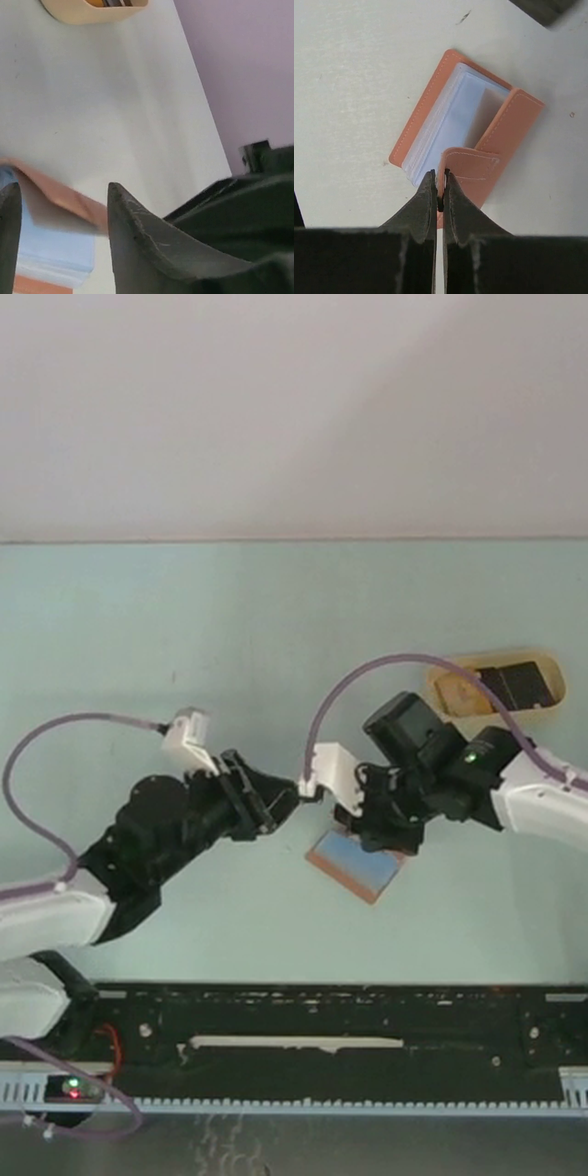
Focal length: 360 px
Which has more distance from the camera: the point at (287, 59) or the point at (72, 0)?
point at (287, 59)
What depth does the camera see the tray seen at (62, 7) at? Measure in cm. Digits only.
34.4
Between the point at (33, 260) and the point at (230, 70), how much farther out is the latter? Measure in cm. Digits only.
52.4
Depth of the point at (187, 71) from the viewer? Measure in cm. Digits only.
67.0
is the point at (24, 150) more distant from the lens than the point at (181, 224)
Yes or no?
Yes
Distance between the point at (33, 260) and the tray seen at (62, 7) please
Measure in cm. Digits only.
24.1
